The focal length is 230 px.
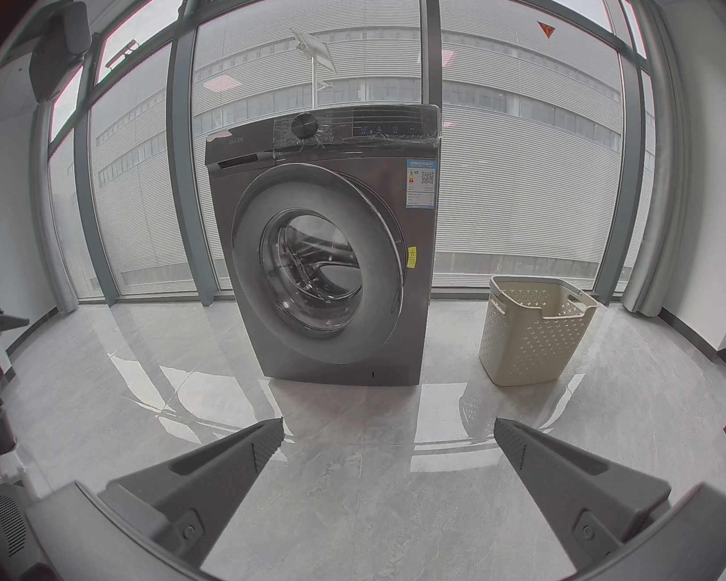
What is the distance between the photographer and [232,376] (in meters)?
0.83

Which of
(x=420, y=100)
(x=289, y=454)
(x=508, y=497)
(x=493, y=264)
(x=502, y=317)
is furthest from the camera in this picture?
(x=493, y=264)

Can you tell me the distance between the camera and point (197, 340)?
1.06 m

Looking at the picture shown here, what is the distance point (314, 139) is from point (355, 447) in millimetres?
795

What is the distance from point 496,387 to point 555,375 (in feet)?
0.86

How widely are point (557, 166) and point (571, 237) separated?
498mm

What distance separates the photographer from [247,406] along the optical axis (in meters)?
0.70

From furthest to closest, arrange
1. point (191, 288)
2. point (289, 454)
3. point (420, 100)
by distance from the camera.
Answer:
point (191, 288), point (420, 100), point (289, 454)

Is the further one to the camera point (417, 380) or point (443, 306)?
point (443, 306)

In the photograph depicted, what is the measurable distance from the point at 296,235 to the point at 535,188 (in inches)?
52.72

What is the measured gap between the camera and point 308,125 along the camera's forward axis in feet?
1.43

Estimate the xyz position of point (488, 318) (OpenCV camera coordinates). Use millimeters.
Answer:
(463, 98, 761)

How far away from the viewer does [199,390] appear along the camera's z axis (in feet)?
2.47

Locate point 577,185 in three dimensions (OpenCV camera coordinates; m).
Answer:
(1.310, -0.689, 0.977)

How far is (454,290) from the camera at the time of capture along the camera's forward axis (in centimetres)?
137.8

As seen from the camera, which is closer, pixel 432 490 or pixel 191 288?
pixel 432 490

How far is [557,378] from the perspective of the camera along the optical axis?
671 millimetres

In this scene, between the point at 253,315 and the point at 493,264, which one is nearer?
the point at 253,315

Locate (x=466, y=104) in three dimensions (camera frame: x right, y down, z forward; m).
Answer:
(0.503, -0.963, 0.898)

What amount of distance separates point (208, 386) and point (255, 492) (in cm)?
50.0

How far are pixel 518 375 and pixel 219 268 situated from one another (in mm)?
1838

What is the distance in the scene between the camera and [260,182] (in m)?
0.48

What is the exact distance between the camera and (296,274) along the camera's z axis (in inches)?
25.42
